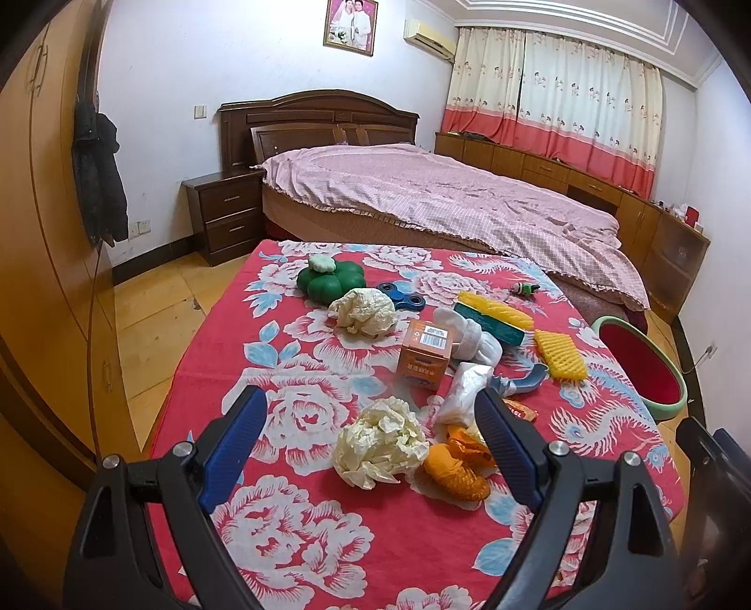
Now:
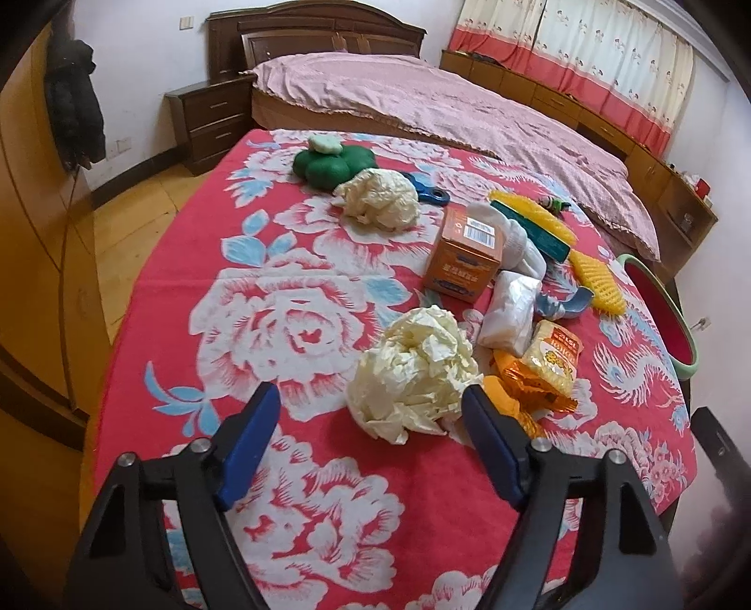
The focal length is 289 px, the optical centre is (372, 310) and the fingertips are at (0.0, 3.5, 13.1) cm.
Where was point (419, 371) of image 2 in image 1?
[377, 439]
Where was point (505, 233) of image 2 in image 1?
[462, 332]
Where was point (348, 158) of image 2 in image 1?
[340, 275]
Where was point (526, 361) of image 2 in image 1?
[468, 432]
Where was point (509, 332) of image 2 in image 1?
[455, 411]
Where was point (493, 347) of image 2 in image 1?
[447, 423]
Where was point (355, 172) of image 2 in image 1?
[345, 290]
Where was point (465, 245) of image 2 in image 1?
[421, 349]
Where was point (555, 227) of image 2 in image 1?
[510, 317]
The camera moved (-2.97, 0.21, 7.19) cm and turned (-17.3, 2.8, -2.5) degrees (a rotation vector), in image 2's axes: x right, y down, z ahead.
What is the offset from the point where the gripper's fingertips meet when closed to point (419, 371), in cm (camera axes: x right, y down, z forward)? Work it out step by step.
In image 1: (377, 439)
Lens distortion: small
With the camera's turn undone = (377, 439) rotated by (17.3, -2.8, 2.5) degrees = (360, 344)
Shift in x = 360 - 419 = -59 px
Pixels from centre = 360 - 372 = -12 px
Depth = (focal length * move right - pixels from centre * move ahead) / shift = (289 * (-2.97) - (-12) * 7.19) / (-59) = (-858.33 - (-86.28)) / (-59) = -772.05 / (-59) = 13.1 cm
Right of the camera = (x - centre x) * depth / focal length = (419 - 372) * 13.1 / 289 = 2.1 cm
Down from the camera = (y - centre y) * depth / focal length = (371 - 310) * 13.1 / 289 = 2.8 cm
Offset = (right, down, depth) - fingertips = (2.1, 2.8, 13.1) - (0.0, 3.5, 13.1) = (2.1, -0.7, 0.0) cm
Would closing now pinch that exact spot? maybe
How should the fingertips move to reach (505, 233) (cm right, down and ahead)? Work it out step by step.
In image 1: (462, 332)
Lens distortion: too large to triangulate
Estimated depth ~ 21.4 cm
Right of the camera ~ 11.0 cm
Down from the camera ~ -6.3 cm
Offset = (right, down, depth) - fingertips = (11.0, -6.3, 21.4) - (0.0, 3.5, 13.1) = (11.0, -9.8, 8.3) cm
Would closing now pinch that exact spot? no
